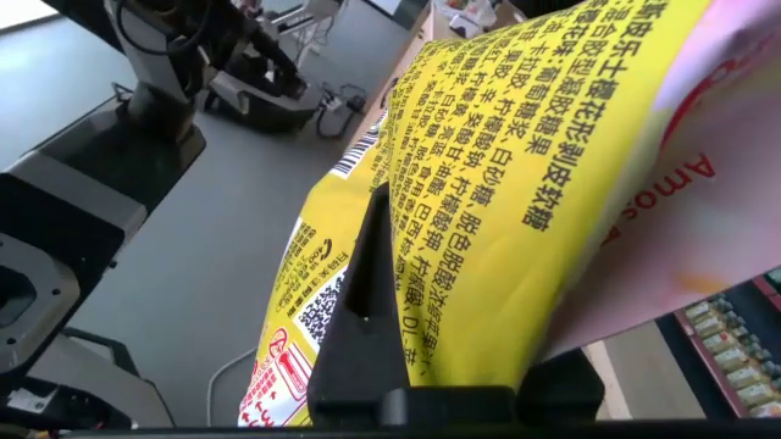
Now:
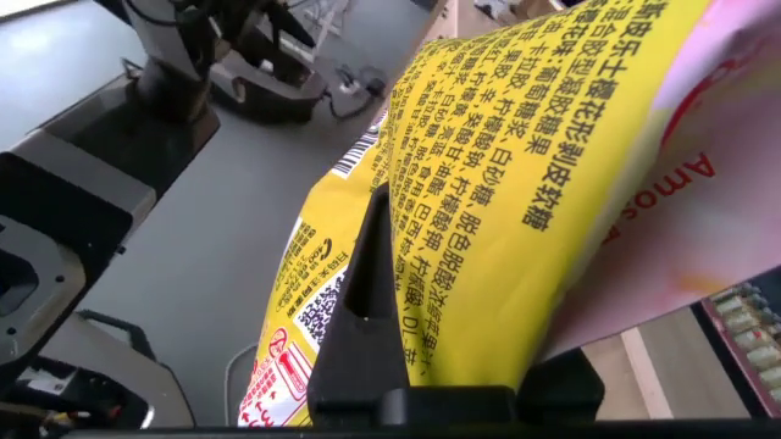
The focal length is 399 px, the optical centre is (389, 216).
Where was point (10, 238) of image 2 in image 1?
[8, 253]
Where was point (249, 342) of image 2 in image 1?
[236, 355]
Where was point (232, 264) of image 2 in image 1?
[215, 278]
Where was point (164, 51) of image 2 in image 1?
[154, 77]
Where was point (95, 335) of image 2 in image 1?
[77, 353]
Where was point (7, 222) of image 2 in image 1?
[6, 239]
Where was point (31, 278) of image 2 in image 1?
[29, 291]
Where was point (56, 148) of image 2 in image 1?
[51, 168]
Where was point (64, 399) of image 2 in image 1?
[44, 417]
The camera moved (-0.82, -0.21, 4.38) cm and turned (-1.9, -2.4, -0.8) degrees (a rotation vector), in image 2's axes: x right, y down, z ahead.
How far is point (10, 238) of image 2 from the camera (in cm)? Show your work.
In image 1: (8, 253)
Lens distortion: small
With the camera's turn undone = (8, 253) rotated by (1.9, 2.4, 0.8) degrees = (39, 234)
Disparity in x = 39 - 10 = 29 px
Pixels from centre = 39 - 389 = -350 px
Depth = (focal length * move right - pixels from centre * move ahead) / disparity = (399 * (-0.82) - (-350) * 4.38) / 29 = (-327.18 - (-1533)) / 29 = 1205.82 / 29 = 41.6 cm
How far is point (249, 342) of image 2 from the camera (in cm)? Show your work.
In image 1: (236, 355)
Lens distortion: small
With the camera's turn undone = (236, 355) rotated by (1.9, 2.4, 0.8) degrees = (255, 336)
Disparity in x = 255 - 249 = 6 px, too small to triangulate
Depth by eye ~ 123.5 cm
